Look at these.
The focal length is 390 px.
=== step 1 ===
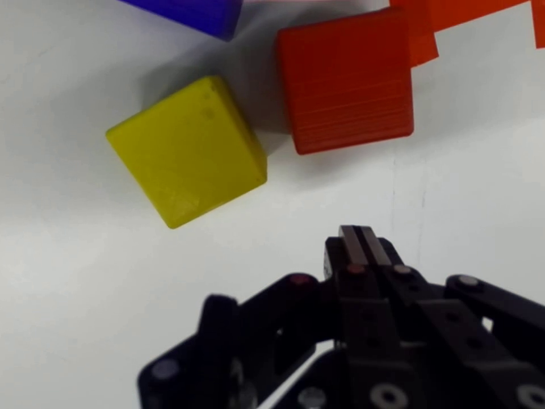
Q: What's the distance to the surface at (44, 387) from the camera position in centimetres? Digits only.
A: 26.2
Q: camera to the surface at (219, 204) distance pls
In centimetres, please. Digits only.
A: 16.8
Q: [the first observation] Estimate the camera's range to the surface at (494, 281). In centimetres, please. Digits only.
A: 23.9
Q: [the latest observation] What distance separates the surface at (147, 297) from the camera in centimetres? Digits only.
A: 24.0
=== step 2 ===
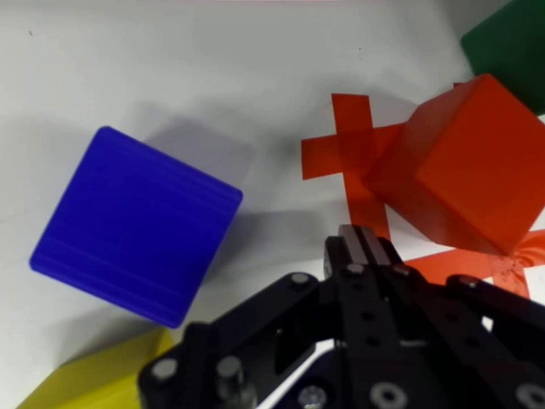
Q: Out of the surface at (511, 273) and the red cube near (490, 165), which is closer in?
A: red cube near (490, 165)
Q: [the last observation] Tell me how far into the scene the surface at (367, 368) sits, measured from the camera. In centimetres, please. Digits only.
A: 7.3
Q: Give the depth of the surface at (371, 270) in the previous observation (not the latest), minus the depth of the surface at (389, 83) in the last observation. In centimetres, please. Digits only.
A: -5.9
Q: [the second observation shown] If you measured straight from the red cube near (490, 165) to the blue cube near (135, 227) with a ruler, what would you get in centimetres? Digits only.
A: 12.2
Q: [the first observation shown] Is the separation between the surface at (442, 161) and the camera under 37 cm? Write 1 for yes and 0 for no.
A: 1
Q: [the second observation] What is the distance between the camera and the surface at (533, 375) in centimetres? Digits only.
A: 7.1
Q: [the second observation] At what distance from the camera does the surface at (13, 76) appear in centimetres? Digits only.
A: 16.4
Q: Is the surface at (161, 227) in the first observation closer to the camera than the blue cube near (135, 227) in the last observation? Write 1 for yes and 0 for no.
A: 0
